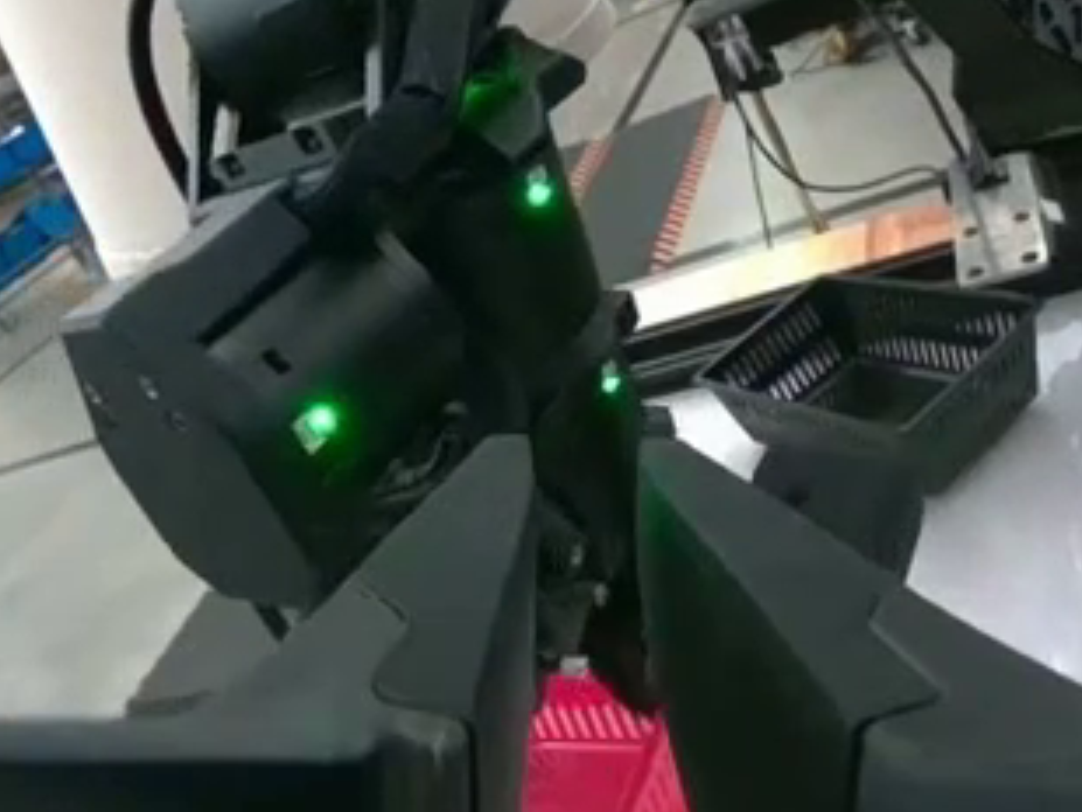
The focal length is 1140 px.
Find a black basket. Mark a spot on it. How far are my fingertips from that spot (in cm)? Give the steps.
Where the fingertips would meet: pixel (587, 484), depth ≈ 11.0 cm
Black basket: pixel (880, 376), depth ≈ 64.6 cm
Ahead = object depth - fingertip depth = 64.6 - 11.0 = 53.6 cm
Right of the fingertips ≈ 21.7 cm
Down from the fingertips ≈ 3.2 cm
Straight-line distance = √(ahead² + right² + down²) = √(53.6² + 21.7² + 3.2²) = 57.9 cm
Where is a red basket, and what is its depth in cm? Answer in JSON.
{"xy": [600, 803], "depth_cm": 41.7}
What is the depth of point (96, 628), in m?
2.751
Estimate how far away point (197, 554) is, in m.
0.233
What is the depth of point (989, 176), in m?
0.720
